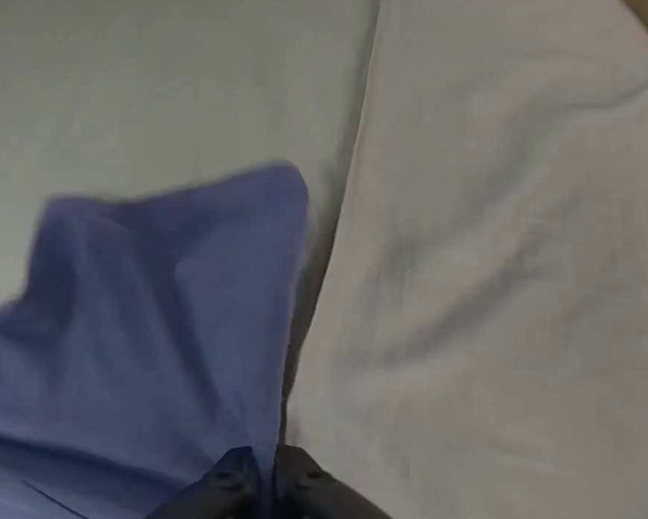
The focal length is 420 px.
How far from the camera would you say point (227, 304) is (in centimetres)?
18.5

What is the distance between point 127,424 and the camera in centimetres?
16.5

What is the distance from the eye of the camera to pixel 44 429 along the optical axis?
160mm

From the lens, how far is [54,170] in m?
0.225

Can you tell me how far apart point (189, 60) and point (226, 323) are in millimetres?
198

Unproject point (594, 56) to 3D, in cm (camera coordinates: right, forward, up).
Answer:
(25.5, 31.6, 18.6)

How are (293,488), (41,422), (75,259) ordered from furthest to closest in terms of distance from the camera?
(75,259) → (41,422) → (293,488)

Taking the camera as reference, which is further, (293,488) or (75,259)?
(75,259)

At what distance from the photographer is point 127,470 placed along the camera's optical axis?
6.21 inches

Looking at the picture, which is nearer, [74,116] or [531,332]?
[531,332]

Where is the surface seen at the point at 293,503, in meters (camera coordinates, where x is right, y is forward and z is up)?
(-0.005, 0.078, -0.050)

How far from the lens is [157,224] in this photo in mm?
208

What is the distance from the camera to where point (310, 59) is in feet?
0.897

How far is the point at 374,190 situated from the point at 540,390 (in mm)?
136

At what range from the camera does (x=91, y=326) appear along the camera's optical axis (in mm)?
182

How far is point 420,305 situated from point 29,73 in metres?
0.337

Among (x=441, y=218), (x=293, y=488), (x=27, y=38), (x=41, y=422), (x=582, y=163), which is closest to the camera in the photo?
(x=293, y=488)

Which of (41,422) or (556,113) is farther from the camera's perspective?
(556,113)

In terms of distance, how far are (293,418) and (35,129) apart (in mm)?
256

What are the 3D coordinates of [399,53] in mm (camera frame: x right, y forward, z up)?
(58, 282, 147)

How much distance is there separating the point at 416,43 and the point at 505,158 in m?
0.114

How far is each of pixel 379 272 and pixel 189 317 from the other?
9.5 centimetres

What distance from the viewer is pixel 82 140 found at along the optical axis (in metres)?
0.235
